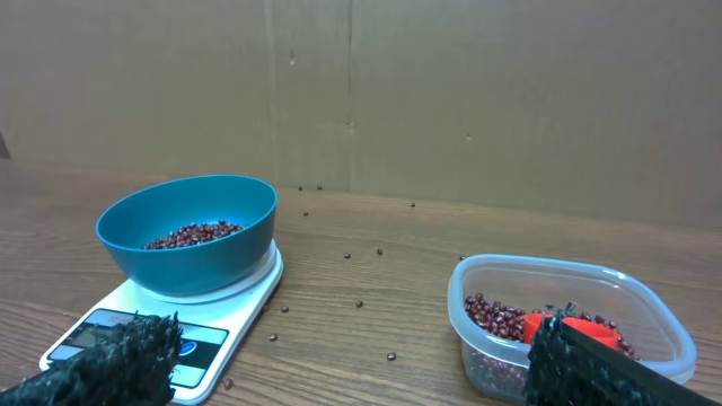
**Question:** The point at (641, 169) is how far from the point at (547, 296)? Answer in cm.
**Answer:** 34.2 cm

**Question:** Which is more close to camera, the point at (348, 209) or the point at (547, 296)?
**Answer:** the point at (547, 296)

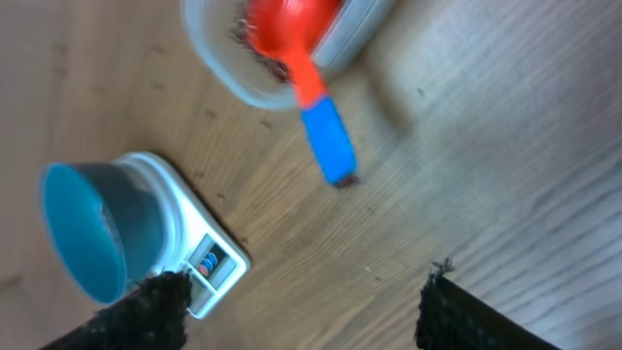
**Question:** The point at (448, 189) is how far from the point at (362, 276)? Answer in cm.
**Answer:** 11.4 cm

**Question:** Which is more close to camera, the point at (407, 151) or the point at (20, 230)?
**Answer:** the point at (407, 151)

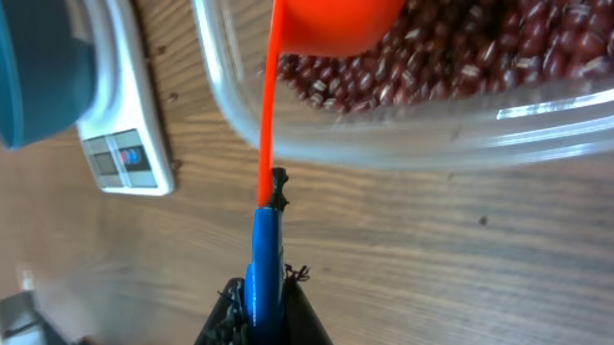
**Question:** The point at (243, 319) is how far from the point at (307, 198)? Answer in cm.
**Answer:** 17.5 cm

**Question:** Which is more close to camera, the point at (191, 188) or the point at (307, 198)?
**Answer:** the point at (307, 198)

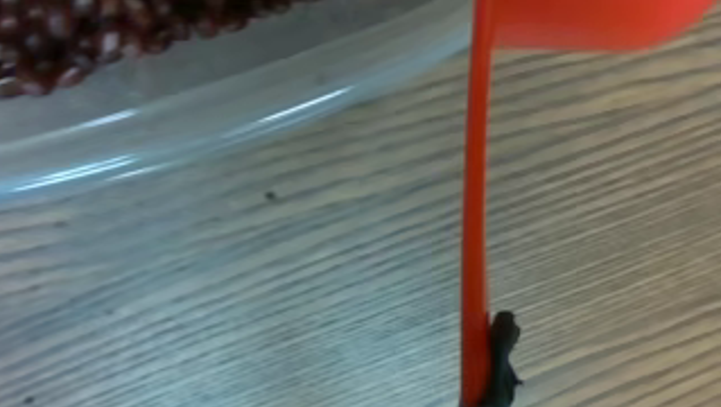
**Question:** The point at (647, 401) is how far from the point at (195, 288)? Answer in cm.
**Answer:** 19.3 cm

